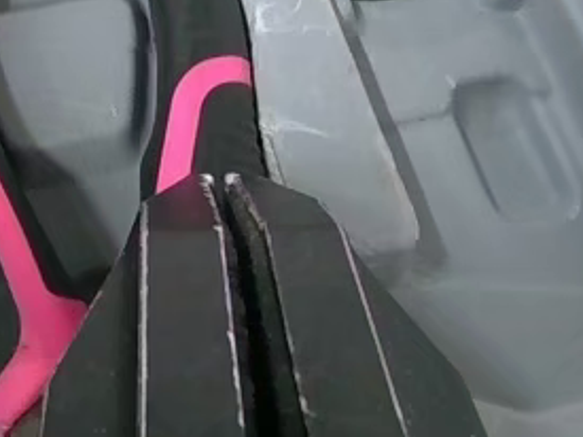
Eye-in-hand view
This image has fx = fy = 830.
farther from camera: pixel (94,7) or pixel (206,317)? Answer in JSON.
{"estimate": "pixel (94,7)"}
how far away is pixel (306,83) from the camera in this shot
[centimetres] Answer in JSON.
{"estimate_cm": 12.5}
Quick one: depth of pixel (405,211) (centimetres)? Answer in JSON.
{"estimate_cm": 12.0}
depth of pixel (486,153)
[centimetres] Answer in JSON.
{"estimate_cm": 13.5}
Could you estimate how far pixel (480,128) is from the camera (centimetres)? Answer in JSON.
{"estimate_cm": 13.7}
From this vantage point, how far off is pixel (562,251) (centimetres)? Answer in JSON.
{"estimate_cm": 13.1}
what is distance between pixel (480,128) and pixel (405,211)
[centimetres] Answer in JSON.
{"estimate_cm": 2.5}
